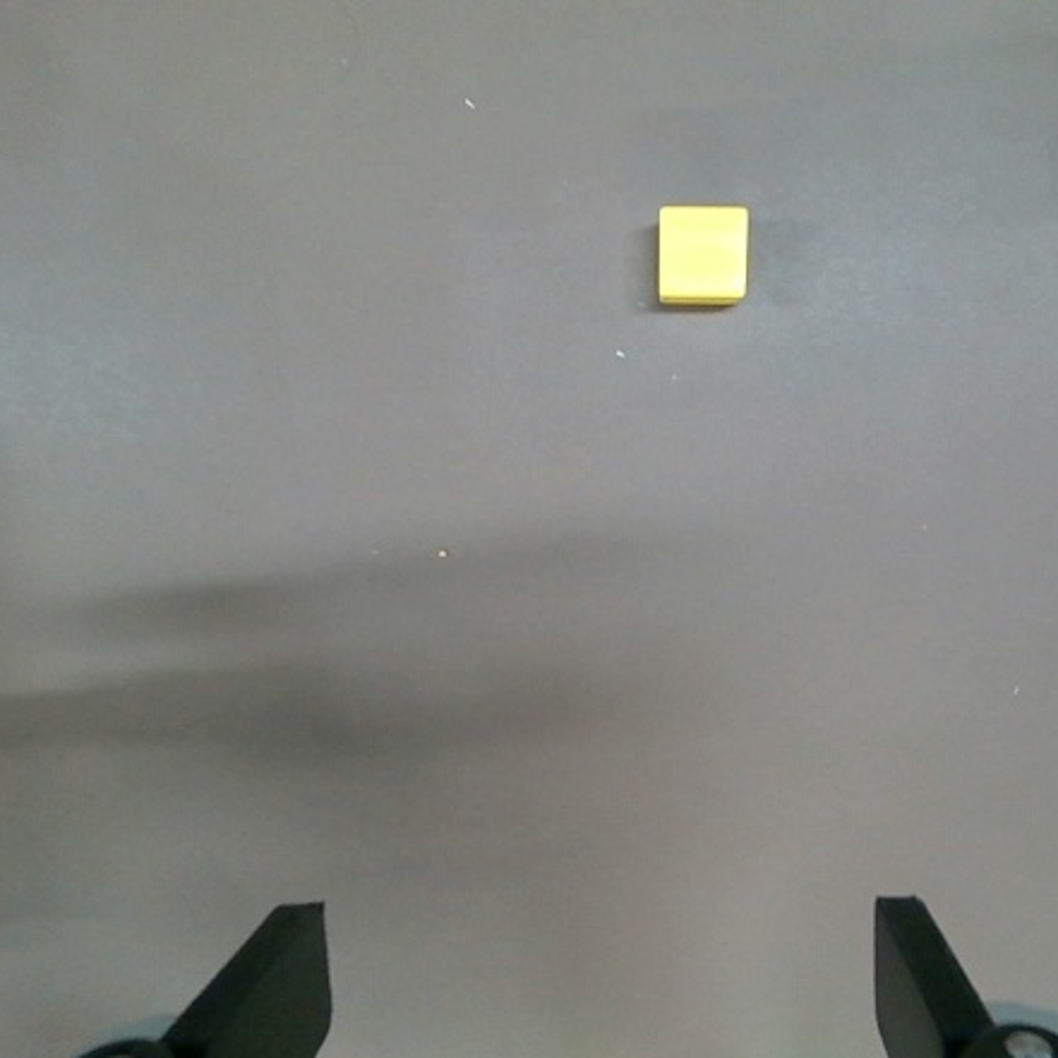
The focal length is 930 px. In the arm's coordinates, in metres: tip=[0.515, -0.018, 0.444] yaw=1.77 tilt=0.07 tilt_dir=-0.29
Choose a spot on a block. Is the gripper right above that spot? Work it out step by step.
Block: pixel (704, 255)
Going straight down, the gripper lands at: (663, 547)
Error right in the image ≈ 0.026 m
Error up in the image ≈ 0.174 m
Image right, in the arm's axes = (cos(yaw), sin(yaw)) = (cos(1.77), sin(1.77)) = (-0.198, 0.980)
Image up, in the arm's axes = (-sin(yaw), cos(yaw)) = (-0.980, -0.198)
Move = error right × image right + error up × image up = 0.026 × (-0.198, 0.980) + 0.174 × (-0.980, -0.198) = (-0.176, -0.009) m
Target = tip + move = (0.515, -0.018) + (-0.176, -0.009) = (0.339, -0.027) m
Distance to move = √((-0.176)² + (-0.009)²) = 0.176 m
Lined up (within 0.02 m)? 0.176 ≥ 0.02, so no
